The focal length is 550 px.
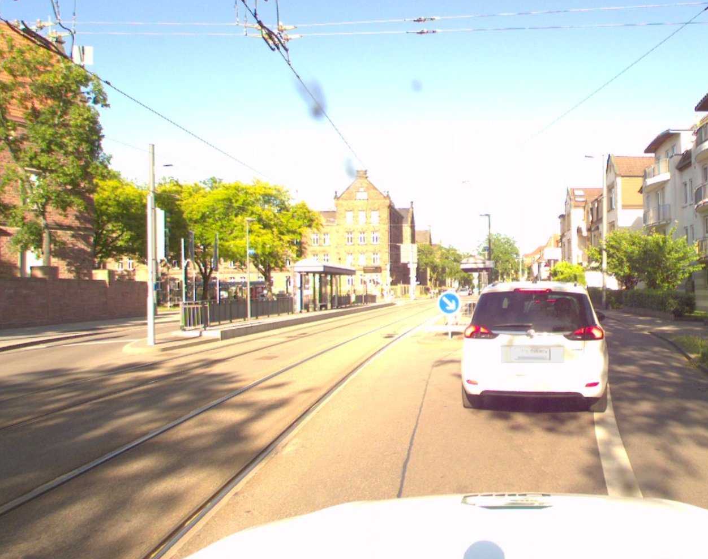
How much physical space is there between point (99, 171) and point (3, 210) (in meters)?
5.14

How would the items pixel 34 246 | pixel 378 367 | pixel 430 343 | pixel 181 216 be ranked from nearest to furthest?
1. pixel 378 367
2. pixel 430 343
3. pixel 34 246
4. pixel 181 216

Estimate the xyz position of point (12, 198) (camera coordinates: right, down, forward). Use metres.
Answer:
(-20.37, -5.04, 41.71)

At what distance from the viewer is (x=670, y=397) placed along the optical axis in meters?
6.74

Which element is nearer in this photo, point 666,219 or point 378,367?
point 378,367

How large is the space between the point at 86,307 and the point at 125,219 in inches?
1235

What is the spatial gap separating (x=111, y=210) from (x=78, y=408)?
188ft

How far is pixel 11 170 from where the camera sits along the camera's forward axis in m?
38.0

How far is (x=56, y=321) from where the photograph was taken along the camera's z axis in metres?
30.1

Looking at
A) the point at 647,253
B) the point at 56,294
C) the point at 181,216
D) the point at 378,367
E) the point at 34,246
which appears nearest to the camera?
the point at 378,367

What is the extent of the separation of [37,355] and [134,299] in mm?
21389

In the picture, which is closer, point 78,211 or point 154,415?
point 154,415

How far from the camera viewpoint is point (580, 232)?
5990 cm

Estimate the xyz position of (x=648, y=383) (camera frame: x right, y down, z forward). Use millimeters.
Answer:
(4749, 1666, 7972)

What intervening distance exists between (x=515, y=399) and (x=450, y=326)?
11589mm

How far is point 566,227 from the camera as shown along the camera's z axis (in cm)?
6664

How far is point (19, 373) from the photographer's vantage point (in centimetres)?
1313

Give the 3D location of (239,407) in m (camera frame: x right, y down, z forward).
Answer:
(-1.39, 1.69, 8.03)

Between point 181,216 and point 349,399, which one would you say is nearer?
point 349,399

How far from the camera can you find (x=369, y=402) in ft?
24.9

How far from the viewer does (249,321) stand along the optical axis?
26.3 metres

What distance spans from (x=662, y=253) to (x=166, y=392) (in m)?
23.2

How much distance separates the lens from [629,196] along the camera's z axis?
44792 mm
